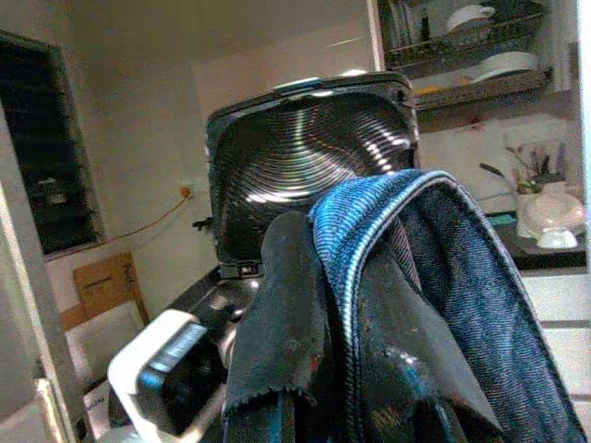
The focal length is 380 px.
Estimate the true distance between the surface at (x=240, y=259) and the surface at (x=332, y=102).

0.408 meters.

Looking at this photo, is the surface at (x=332, y=102) farther from the camera than the surface at (x=240, y=259)? (yes/no)

No.

Taking the surface at (x=303, y=225) as the closer one, how much farther is the surface at (x=329, y=181)?

0.626 meters.

Tell me whether the surface at (x=472, y=298) is closer to the camera than the surface at (x=328, y=296). (yes/no)

No.

What's the range from the camera to the surface at (x=393, y=147)?

0.685 meters.

How far is the surface at (x=472, y=298) away from the surface at (x=329, y=181)?

0.615 meters.

